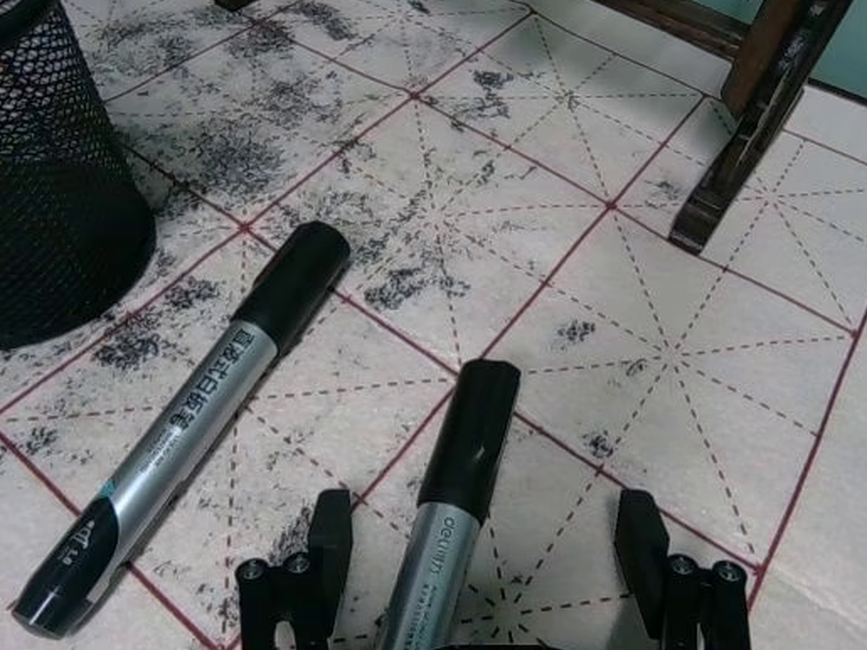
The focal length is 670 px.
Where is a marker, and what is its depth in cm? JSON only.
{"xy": [287, 293], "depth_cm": 20.6}
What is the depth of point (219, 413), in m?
0.183
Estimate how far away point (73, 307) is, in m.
0.204
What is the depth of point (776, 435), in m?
0.203
